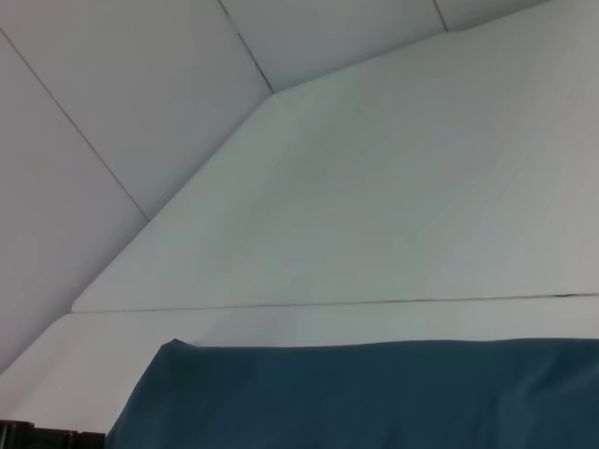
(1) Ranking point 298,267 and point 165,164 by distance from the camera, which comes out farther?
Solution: point 165,164
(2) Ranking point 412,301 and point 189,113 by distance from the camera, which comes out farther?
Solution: point 189,113
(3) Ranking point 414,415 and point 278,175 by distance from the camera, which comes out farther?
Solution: point 278,175
